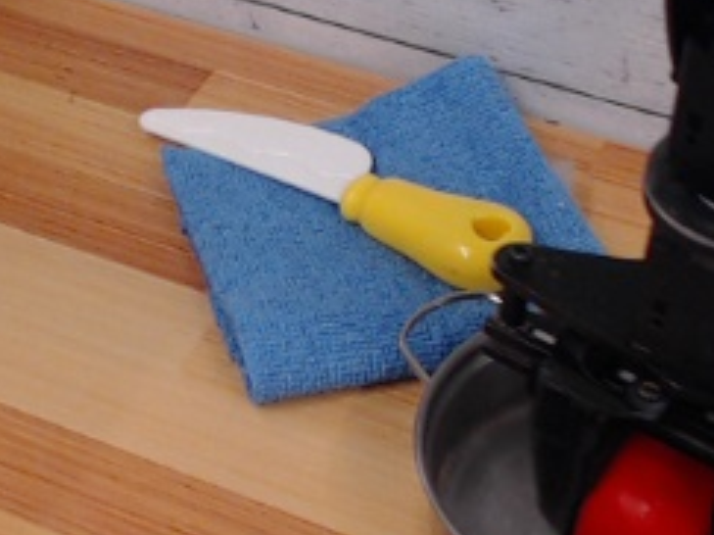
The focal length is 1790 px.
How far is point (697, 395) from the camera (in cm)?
36.8
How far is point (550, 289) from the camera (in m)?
0.391
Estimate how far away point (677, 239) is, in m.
0.340
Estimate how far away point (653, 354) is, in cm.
37.3
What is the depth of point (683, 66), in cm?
33.2
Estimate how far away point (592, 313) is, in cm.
38.6
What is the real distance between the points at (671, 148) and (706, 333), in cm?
4.1
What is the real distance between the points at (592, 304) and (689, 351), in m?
0.028
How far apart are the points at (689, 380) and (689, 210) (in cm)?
4.6
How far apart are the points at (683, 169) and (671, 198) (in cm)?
0.6
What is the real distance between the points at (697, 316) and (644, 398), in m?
0.037
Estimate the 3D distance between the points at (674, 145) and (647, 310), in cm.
4.0
